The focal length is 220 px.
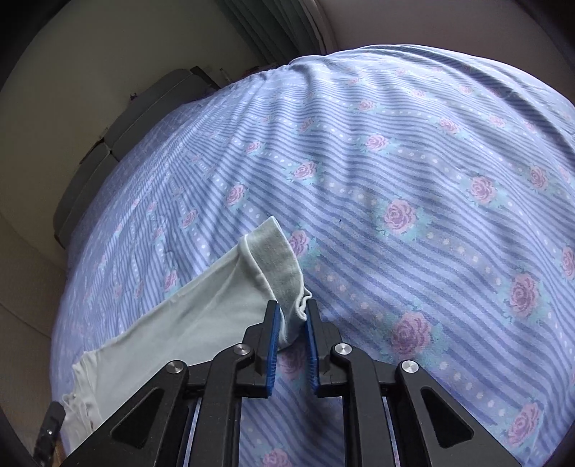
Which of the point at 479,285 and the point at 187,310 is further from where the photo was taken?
the point at 187,310

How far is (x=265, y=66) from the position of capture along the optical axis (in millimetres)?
1528

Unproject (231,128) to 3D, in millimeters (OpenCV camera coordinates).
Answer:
(-94, -190, 309)

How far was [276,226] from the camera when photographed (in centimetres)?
13.8

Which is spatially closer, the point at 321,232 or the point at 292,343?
the point at 292,343

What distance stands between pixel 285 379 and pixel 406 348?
2.58 inches

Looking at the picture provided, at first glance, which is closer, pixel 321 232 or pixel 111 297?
pixel 321 232

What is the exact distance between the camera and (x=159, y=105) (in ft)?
3.854

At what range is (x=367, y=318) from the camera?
10.0 centimetres

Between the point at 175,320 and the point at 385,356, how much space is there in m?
0.152

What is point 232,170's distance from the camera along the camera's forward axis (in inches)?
8.64

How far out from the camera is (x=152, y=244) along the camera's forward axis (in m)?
0.234

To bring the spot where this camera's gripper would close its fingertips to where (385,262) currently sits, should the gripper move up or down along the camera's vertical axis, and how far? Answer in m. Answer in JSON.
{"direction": "up", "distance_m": 0.029}

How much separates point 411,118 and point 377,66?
173 mm

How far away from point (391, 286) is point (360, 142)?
118 mm

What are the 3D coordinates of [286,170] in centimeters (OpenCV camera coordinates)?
(-0.4, -6.4, 17.9)

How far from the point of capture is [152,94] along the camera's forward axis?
114.9 centimetres

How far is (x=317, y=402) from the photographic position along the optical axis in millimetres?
92

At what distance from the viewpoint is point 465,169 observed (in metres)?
0.107

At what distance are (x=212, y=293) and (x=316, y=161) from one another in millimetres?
129

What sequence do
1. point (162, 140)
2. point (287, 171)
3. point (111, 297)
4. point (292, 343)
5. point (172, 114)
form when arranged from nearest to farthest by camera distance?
point (292, 343)
point (287, 171)
point (111, 297)
point (162, 140)
point (172, 114)

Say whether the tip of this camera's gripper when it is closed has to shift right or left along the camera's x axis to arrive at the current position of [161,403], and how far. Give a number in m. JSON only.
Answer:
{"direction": "left", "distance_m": 0.039}

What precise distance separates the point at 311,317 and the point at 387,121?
0.556ft

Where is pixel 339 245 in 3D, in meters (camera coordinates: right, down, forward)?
(0.028, -0.001, 0.126)

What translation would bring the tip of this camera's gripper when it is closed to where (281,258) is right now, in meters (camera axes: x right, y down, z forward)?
(-0.006, -0.030, 0.001)

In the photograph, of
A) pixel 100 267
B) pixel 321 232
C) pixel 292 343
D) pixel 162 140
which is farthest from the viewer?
pixel 162 140

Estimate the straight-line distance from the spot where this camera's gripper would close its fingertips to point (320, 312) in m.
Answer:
0.021
